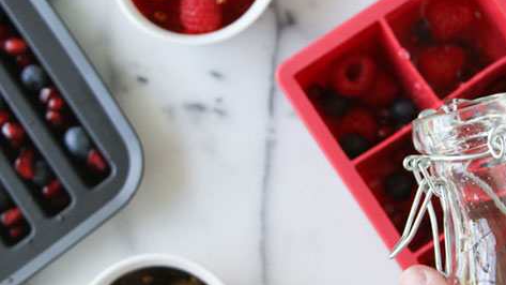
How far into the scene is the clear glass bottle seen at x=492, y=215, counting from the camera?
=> 14.7 in
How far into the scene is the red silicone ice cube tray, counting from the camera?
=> 18.0 in
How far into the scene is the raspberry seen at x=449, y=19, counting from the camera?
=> 18.6 in
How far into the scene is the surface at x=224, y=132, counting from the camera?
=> 19.4 in
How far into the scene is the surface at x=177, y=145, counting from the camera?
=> 19.4 in
